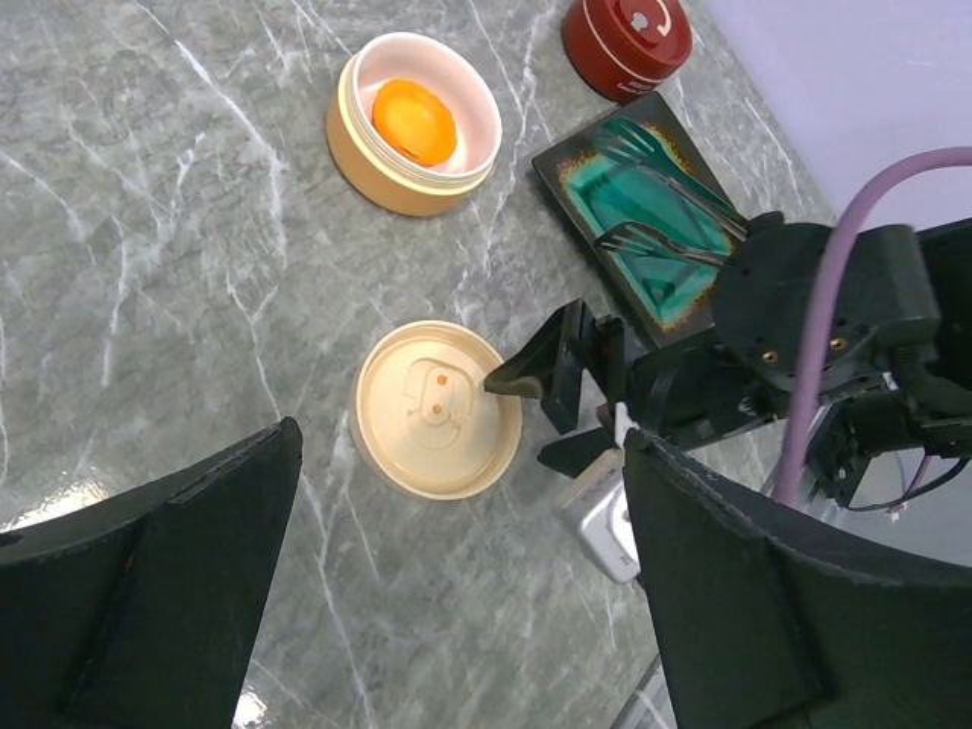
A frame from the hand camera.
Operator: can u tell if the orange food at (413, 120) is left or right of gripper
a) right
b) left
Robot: b)
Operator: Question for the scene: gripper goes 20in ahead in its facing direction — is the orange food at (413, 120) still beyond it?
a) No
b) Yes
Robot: a)
